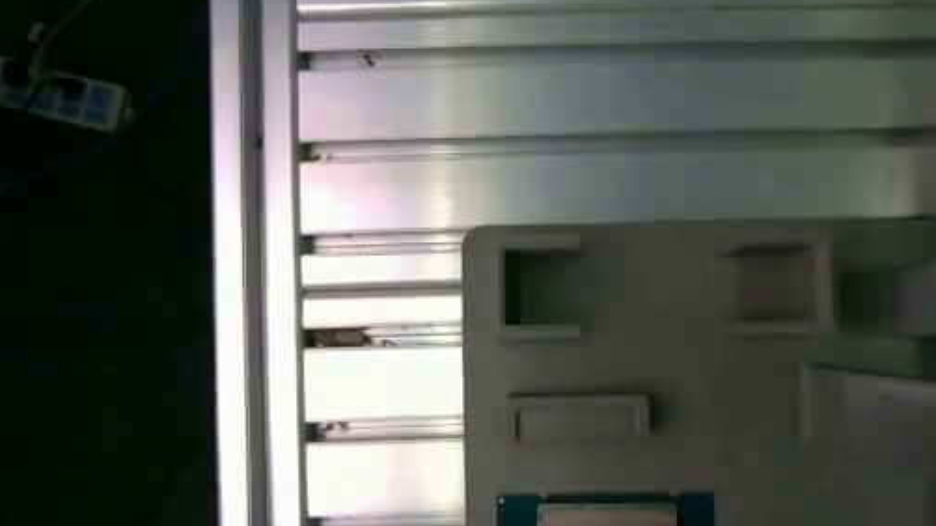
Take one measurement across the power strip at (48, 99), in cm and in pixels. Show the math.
Real span ≈ 7.1 cm
Opposite edges: (44, 116), (55, 71)
Apparent span = sqrt((55 - 44)^2 + (116 - 71)^2) = 46 px
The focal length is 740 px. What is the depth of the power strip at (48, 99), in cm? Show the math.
Depth = focal length * real span / apparent span = 740 * 7.1 / 46 = 114.2 cm
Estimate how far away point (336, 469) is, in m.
0.31
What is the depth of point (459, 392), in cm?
31.2
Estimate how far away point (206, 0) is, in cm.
113.8
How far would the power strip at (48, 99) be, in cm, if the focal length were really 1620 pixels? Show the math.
Depth = focal length * real span / apparent span = 1620 * 7.1 / 46 = 250.0 cm
